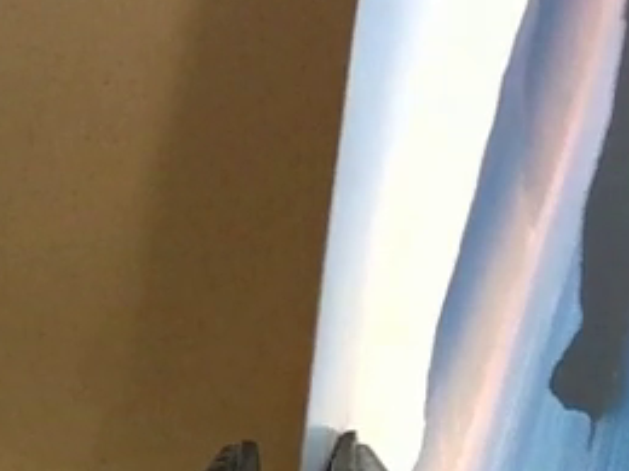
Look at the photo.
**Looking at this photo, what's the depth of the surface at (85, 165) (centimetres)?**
20.8

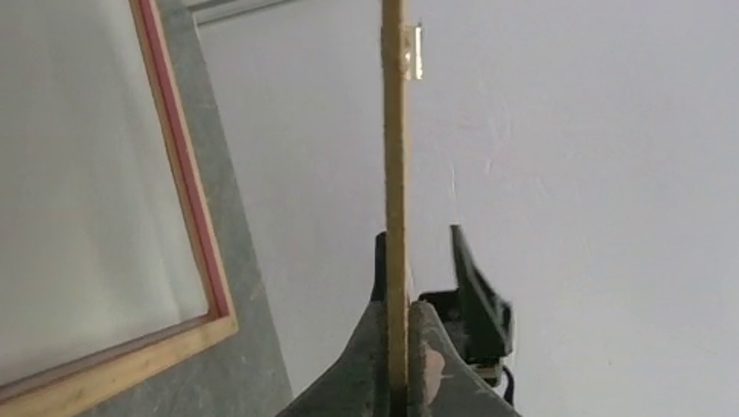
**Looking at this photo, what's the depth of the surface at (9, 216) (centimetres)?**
31.1

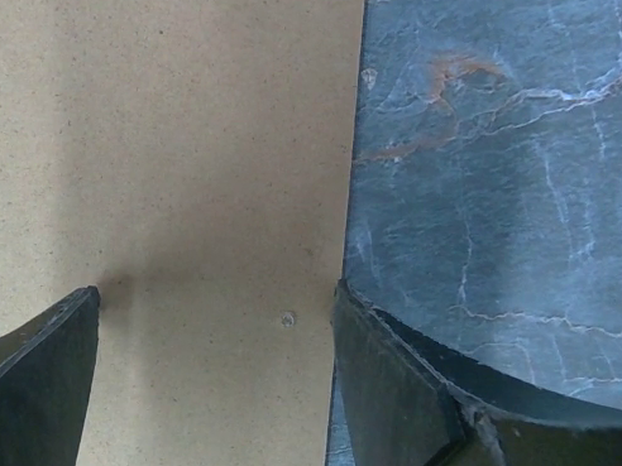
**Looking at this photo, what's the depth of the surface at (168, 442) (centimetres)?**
15.8

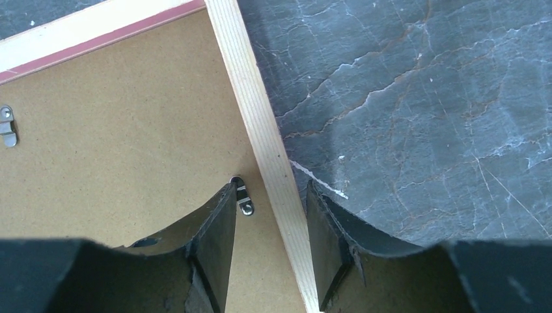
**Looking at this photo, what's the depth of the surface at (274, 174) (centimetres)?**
14.1

